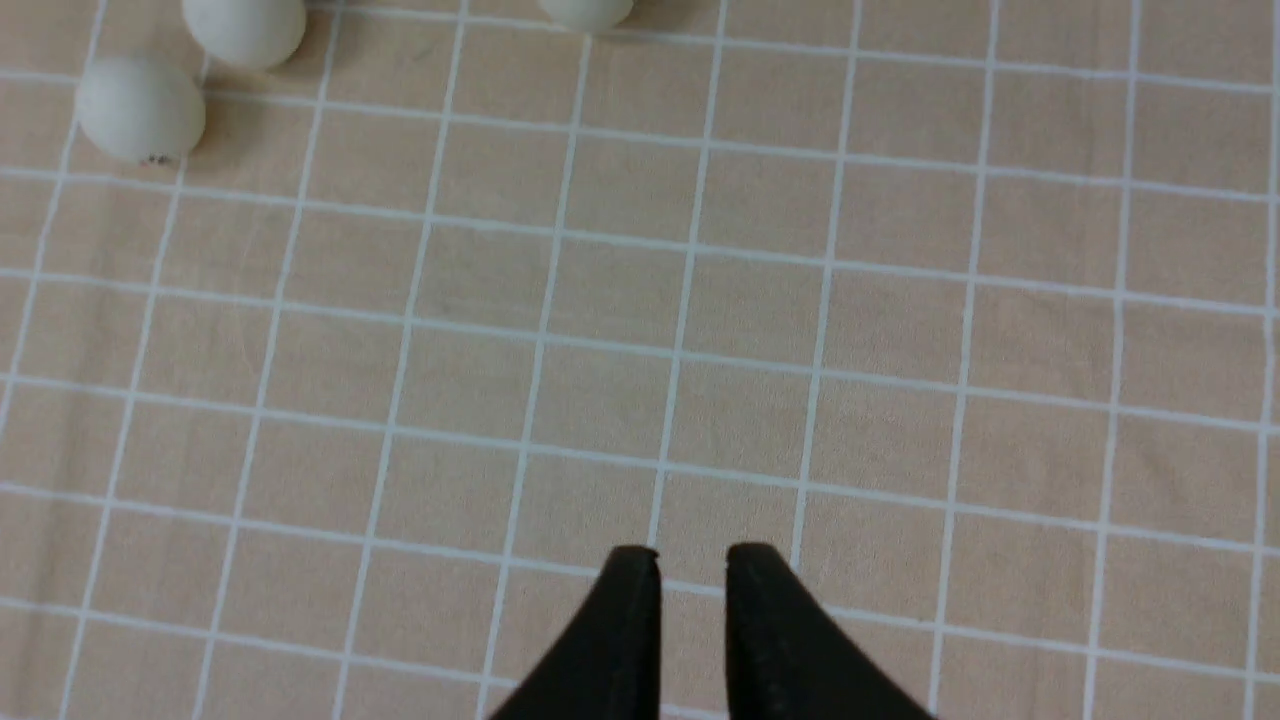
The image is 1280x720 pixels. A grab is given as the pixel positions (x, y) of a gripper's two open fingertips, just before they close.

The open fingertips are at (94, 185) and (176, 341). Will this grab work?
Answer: No

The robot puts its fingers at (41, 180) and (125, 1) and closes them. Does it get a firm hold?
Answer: No

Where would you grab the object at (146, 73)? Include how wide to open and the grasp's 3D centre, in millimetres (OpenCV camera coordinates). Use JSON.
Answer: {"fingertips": [[151, 33], [156, 213]], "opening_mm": 69, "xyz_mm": [-184, -92, 331]}

